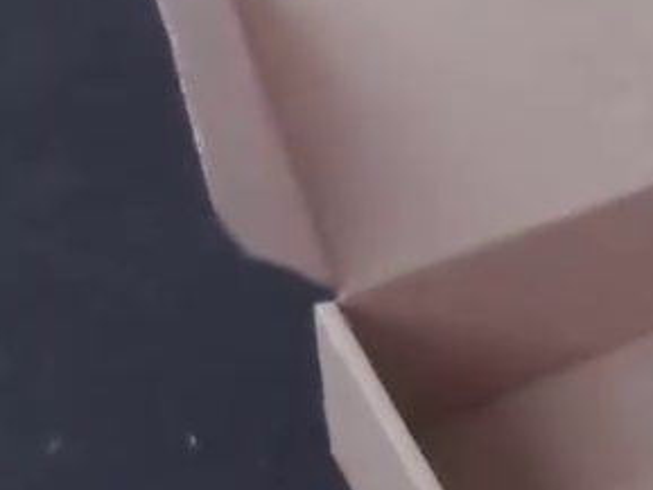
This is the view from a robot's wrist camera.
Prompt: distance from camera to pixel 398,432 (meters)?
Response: 0.343

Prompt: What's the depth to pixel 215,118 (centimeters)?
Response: 33.2

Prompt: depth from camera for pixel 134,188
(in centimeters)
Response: 52.8

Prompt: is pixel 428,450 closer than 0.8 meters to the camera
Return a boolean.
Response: True

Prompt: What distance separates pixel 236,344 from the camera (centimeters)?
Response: 47.3

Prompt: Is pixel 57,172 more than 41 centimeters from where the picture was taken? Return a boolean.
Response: True

